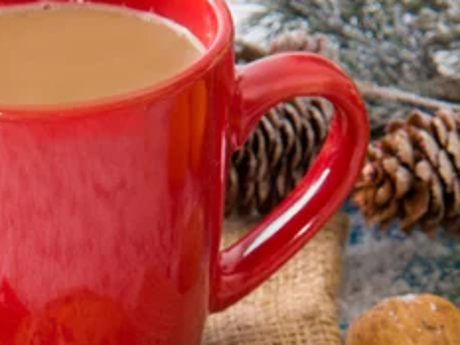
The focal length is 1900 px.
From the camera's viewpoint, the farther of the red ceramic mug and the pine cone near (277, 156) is the pine cone.
